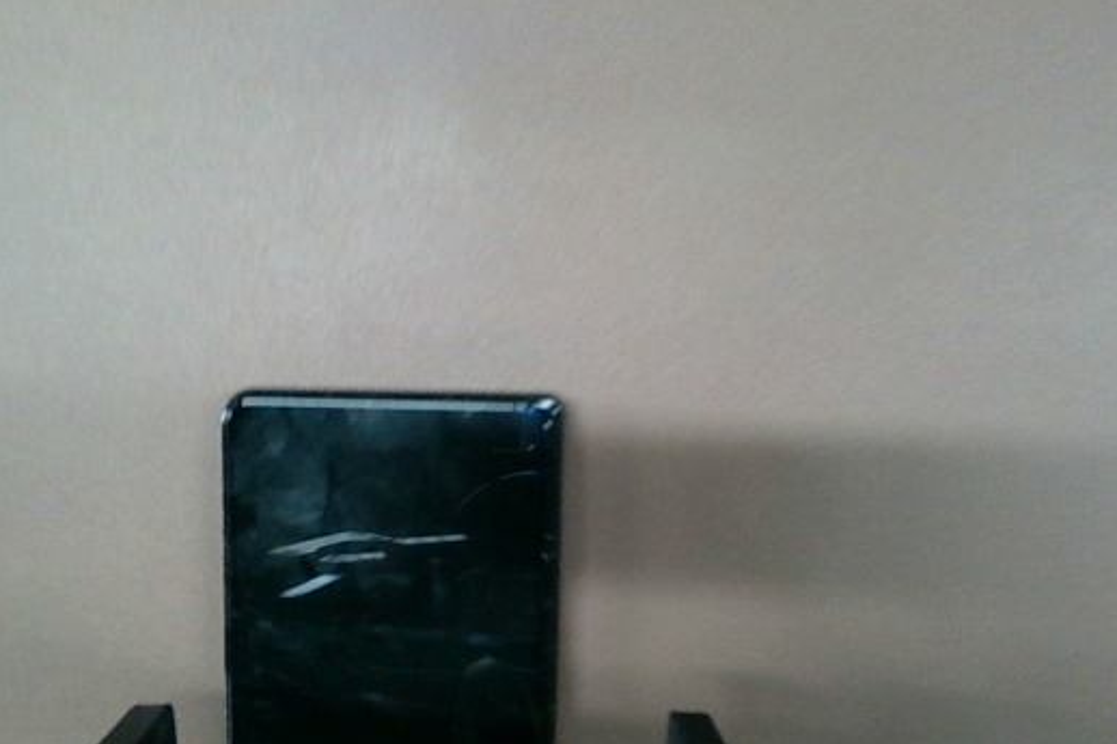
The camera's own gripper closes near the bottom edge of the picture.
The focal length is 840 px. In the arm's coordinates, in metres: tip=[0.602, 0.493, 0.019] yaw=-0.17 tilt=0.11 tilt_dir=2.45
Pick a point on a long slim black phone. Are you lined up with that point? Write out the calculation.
Long slim black phone: pixel (391, 665)
Going straight down, the gripper lands at: (440, 698)
Offset right in the image ≈ -0.011 m
Offset up in the image ≈ 0.007 m
Image right, in the arm's axes = (cos(yaw), sin(yaw)) = (cos(-0.17), sin(-0.17)) = (0.986, -0.169)
Image up, in the arm's axes = (-sin(yaw), cos(yaw)) = (0.169, 0.986)
Move = offset right × image right + offset up × image up = -0.011 × (0.986, -0.169) + 0.007 × (0.169, 0.986) = (-0.010, 0.009) m
Target = tip + move = (0.602, 0.493) + (-0.010, 0.009) = (0.592, 0.502) m
Distance to move = √((-0.010)² + 0.009²) = 0.013 m
Lined up (within 0.02 m)? 0.013 < 0.02, so yes
